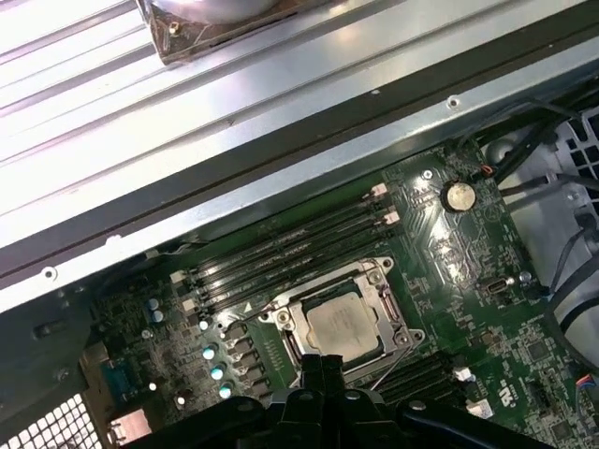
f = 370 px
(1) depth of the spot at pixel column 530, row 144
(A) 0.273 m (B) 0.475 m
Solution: (A)
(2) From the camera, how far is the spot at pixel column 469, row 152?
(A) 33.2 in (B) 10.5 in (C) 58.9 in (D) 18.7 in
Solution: (B)
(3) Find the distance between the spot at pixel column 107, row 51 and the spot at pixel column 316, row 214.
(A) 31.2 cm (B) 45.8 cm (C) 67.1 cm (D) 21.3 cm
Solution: (D)
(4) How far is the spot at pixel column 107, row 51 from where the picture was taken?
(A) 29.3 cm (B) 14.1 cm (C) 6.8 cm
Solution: (A)
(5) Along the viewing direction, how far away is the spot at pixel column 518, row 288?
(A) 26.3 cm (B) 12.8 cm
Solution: (A)
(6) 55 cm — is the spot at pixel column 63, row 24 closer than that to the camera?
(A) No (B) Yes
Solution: (B)
